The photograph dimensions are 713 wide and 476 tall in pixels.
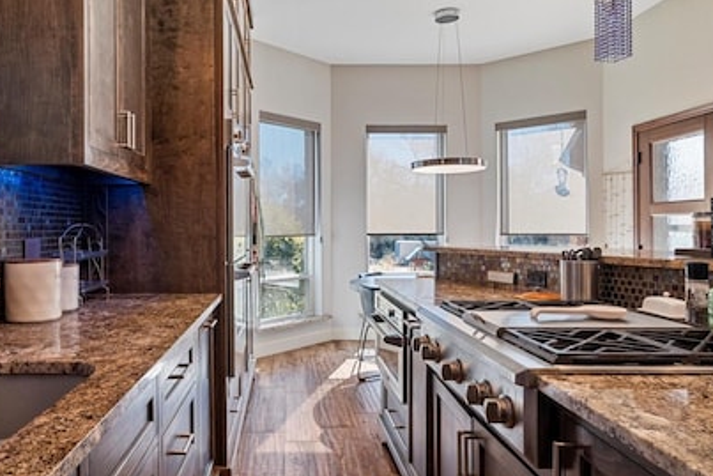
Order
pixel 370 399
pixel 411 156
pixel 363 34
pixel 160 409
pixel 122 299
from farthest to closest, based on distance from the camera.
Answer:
1. pixel 411 156
2. pixel 363 34
3. pixel 370 399
4. pixel 122 299
5. pixel 160 409

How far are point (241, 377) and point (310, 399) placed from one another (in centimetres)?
104

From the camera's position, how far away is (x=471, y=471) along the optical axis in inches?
62.1

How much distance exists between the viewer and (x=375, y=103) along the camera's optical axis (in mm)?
5936

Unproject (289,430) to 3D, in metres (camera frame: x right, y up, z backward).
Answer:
(-0.42, -1.18, -3.24)

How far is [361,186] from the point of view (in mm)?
5912

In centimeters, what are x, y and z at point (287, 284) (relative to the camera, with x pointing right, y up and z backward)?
(-74, -48, -547)

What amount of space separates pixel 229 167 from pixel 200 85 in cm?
39

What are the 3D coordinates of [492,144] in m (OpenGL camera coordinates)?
(1.45, 1.03, -6.05)

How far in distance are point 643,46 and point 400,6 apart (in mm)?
2185

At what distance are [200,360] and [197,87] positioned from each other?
121cm

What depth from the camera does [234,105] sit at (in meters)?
2.78

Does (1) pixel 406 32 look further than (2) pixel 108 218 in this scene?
Yes

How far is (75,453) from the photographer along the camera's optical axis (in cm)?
67

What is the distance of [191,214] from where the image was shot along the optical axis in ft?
7.64

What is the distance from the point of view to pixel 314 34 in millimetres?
4927

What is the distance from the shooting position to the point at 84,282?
211 centimetres

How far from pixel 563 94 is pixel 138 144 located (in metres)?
4.74

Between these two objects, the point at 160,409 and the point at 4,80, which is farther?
the point at 4,80

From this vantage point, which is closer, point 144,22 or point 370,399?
point 144,22

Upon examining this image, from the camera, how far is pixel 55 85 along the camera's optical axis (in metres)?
1.55

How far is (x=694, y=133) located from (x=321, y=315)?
11.9 ft

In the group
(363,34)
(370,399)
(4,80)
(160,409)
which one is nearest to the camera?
(160,409)
